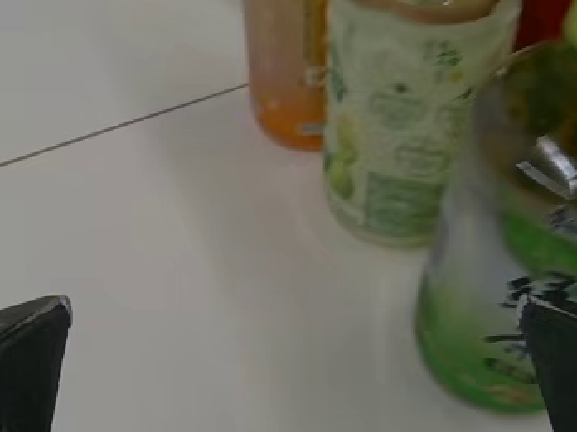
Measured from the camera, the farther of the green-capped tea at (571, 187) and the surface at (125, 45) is the surface at (125, 45).
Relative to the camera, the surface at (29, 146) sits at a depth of 325 mm.
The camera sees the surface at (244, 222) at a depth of 287 mm.
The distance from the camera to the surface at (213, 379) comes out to 235 mm.
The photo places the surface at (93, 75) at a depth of 363 mm.
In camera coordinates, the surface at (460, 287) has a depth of 202 mm.
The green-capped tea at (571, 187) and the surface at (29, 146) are 262 mm apart.
